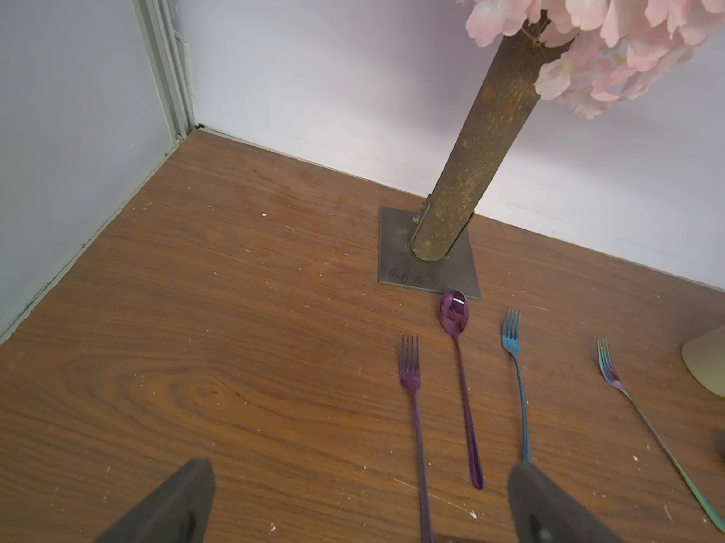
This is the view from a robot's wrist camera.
Prompt: Which is the more distant of pixel (247, 268) and pixel (226, 358)?
Response: pixel (247, 268)

Prompt: What's the depth of pixel (650, 297) in this frame?
Response: approx. 560 millimeters

Prompt: How far does the camera sit from pixel (230, 269)?
Response: approx. 387 millimeters

Prompt: Please verify whether the lens is less than 700 millimeters from pixel (579, 351). Yes or no?
Response: yes

Prompt: Let me know the depth of pixel (203, 67).
Response: approx. 491 millimeters

Prompt: Depth to pixel (648, 427), please.
Response: approx. 385 millimeters

